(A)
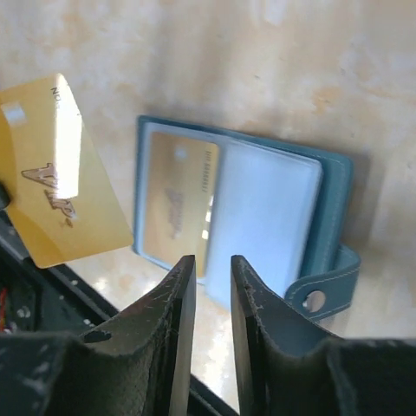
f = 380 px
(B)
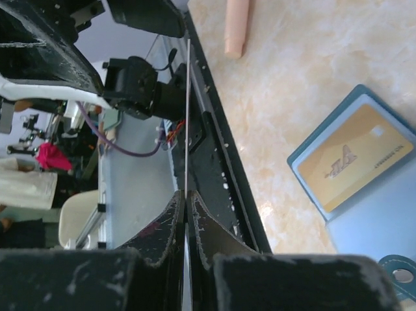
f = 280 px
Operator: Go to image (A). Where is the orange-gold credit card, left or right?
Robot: Left.
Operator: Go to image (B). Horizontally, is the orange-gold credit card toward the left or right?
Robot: Right.
